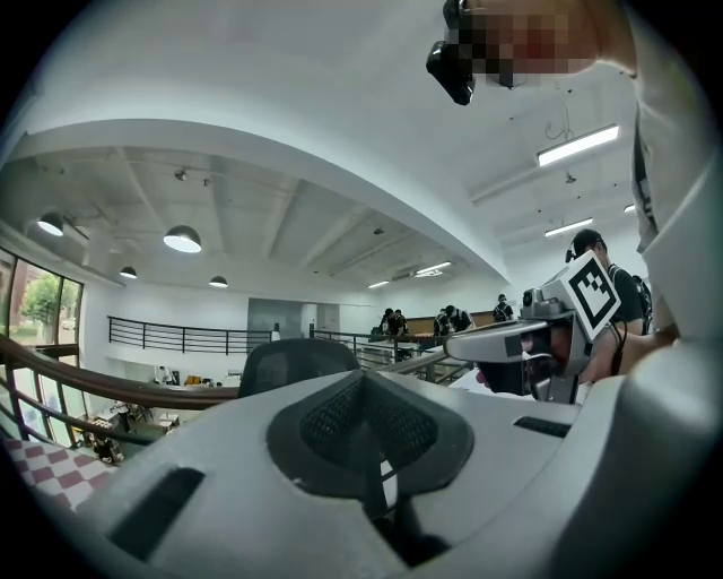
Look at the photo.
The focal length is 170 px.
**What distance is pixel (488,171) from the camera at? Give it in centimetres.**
Depth: 225.5 centimetres.

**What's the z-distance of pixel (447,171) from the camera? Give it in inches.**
I'd estimate 91.1 inches.

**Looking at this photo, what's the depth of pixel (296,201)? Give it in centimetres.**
About 319.4 centimetres from the camera.

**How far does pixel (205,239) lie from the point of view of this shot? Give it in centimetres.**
Close to 375.8 centimetres.

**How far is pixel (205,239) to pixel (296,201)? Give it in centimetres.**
I get 316.9 centimetres.

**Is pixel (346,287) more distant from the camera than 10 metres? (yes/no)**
no

